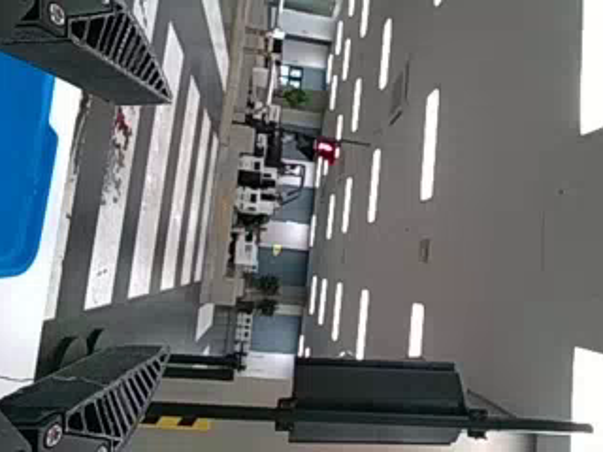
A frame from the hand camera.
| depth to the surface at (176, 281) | 4.5 meters. |
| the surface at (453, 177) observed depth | 3.9 meters. |
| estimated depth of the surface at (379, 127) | 6.9 meters. |
